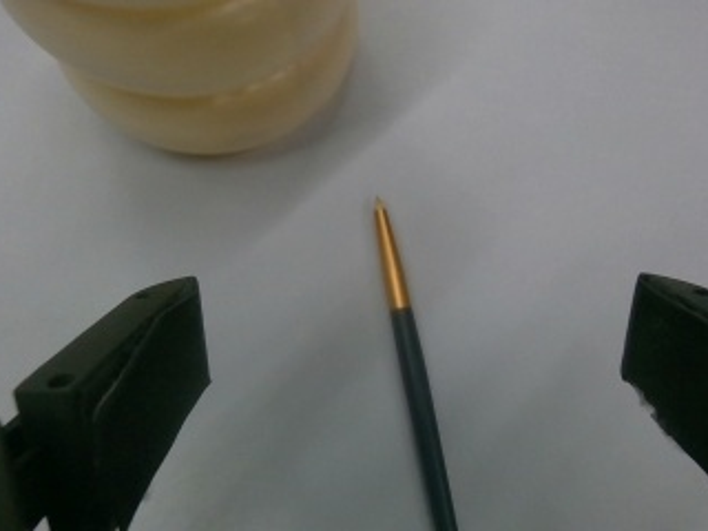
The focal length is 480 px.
true distance the spot at pixel (43,273) to the spot at pixel (560,483): 17.9 centimeters
the spot at pixel (231,361) distance from lens: 15.3 centimeters
the spot at pixel (512,76) depth estimate: 18.5 centimeters
depth reading for the spot at pixel (372,268): 16.2 centimeters
line length the spot at pixel (372,268) to the spot at pixel (494,352): 4.9 centimeters
the spot at pixel (494,352) distance from lens: 15.7 centimeters
